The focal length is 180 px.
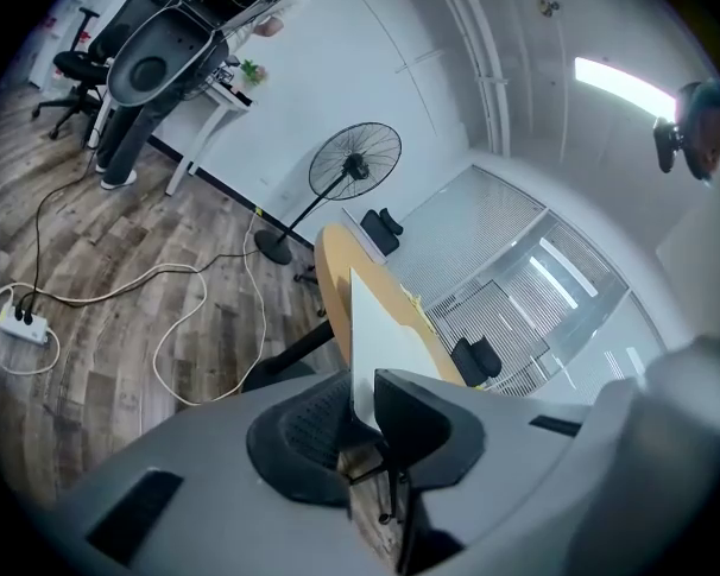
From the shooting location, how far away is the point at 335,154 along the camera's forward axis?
1196 mm

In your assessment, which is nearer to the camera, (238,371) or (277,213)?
(238,371)

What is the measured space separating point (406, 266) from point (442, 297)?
19.56 inches

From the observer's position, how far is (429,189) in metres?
2.02

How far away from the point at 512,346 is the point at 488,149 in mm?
2381

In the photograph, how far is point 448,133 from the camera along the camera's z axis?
5.235 feet

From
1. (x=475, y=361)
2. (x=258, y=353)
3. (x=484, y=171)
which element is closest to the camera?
(x=258, y=353)

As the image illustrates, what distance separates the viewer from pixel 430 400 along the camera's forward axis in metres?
0.07

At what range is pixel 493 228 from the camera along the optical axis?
4.742 feet

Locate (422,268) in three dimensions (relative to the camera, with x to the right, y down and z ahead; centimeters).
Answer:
(62.5, -18.9, 172.9)

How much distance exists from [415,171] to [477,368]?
2098 mm

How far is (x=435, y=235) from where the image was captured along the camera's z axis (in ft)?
5.79

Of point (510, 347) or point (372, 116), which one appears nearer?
point (510, 347)

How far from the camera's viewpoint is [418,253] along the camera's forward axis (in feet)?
5.92

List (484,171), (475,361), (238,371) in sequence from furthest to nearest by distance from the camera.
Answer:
(484,171) > (475,361) > (238,371)

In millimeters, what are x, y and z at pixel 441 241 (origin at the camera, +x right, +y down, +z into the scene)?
(839, -474, 1712)

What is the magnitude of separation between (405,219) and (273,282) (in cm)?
163.9

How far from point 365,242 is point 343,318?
0.51 metres

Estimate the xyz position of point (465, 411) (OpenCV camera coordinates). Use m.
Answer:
(0.044, 0.053, 0.061)

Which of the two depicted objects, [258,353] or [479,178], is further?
[479,178]

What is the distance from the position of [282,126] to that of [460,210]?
75.63 inches

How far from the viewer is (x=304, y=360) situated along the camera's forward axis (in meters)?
1.05

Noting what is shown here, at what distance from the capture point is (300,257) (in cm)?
183.5
